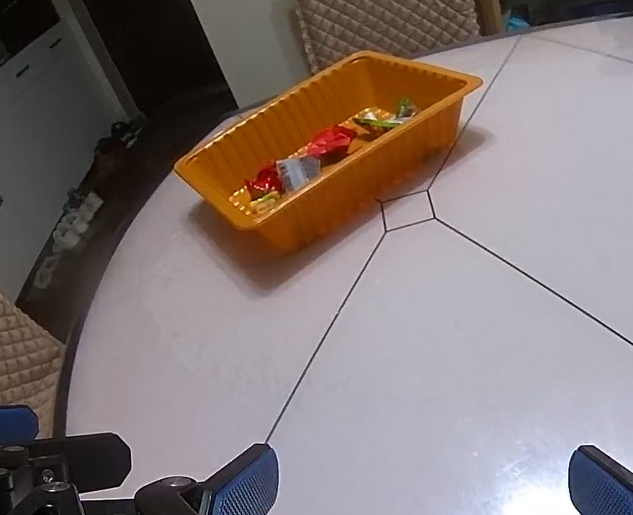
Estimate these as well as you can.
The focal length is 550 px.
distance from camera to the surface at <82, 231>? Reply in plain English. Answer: The surface at <82, 231> appears at a camera distance of 2.51 m.
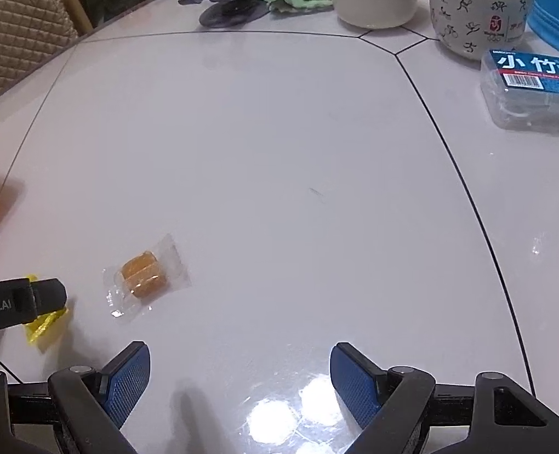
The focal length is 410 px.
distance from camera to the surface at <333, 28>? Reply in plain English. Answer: The surface at <333, 28> appears at a camera distance of 0.36 m.
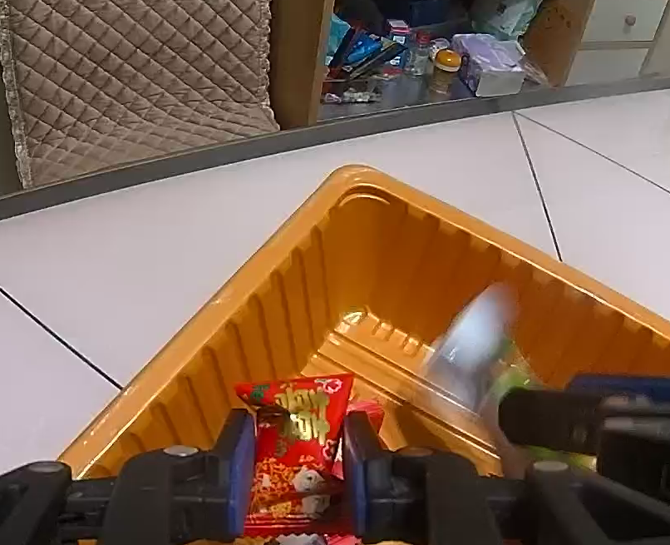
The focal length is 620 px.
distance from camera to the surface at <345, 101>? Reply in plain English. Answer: The surface at <345, 101> appears at a camera distance of 1.00 m.
